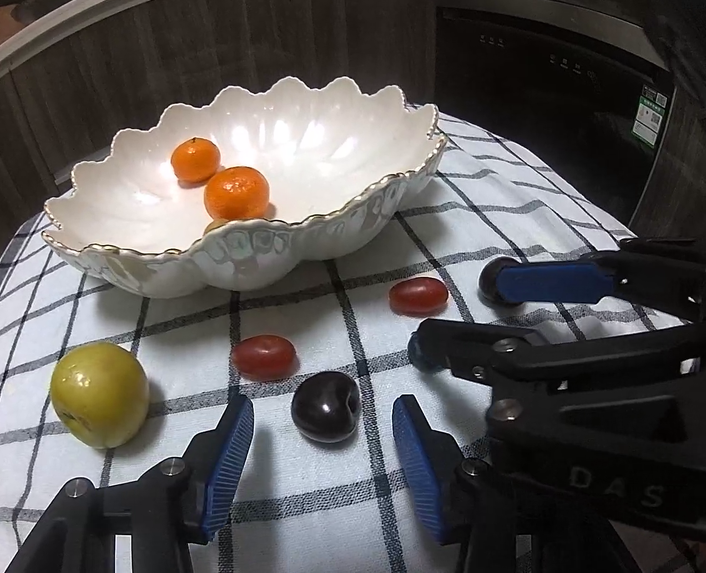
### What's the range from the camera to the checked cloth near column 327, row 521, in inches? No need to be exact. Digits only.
4

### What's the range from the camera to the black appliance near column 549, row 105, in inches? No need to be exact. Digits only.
19

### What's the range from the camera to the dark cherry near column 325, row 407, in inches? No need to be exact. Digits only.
5

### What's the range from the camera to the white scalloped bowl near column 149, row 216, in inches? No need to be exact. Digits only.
9

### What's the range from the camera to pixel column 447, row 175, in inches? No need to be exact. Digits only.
11

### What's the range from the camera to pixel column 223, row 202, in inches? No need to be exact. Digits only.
8

